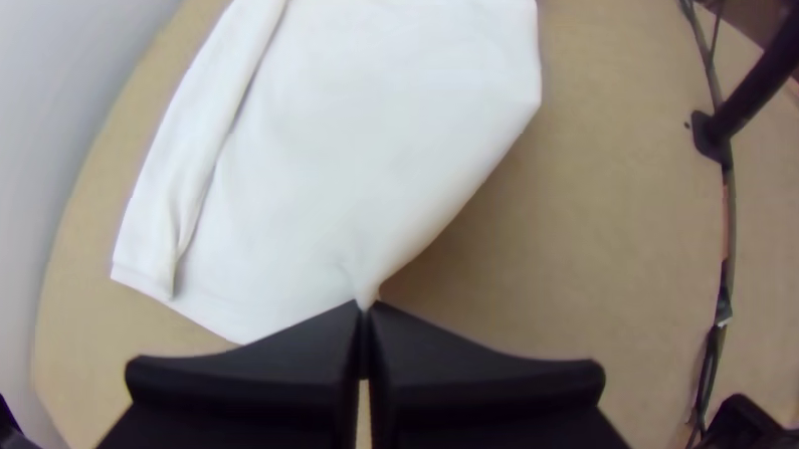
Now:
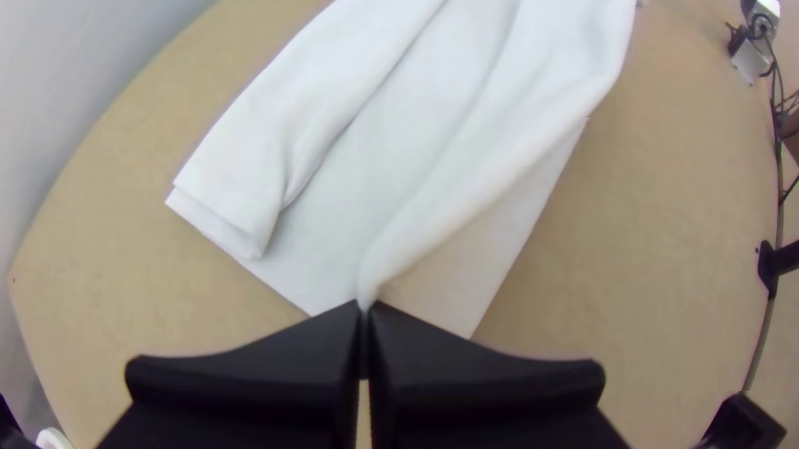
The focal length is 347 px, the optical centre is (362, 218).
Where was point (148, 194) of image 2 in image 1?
[100, 276]
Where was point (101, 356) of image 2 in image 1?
[102, 411]
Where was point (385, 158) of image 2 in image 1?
[243, 188]
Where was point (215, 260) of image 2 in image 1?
[151, 310]
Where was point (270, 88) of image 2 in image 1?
[159, 161]
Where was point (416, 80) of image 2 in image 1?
[259, 110]
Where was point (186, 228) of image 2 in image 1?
[129, 292]
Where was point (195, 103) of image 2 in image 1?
[115, 191]
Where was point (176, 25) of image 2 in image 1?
[93, 126]
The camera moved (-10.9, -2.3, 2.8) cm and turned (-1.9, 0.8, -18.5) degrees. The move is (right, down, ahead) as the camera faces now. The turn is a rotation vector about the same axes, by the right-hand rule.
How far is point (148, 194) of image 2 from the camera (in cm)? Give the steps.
Match in image 1: (100, 276)
Lens distortion: too large to triangulate
Depth ~ 28.4 cm
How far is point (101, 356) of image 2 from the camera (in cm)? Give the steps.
Match in image 1: (102, 411)
Lens distortion: too large to triangulate
Depth ~ 23.7 cm
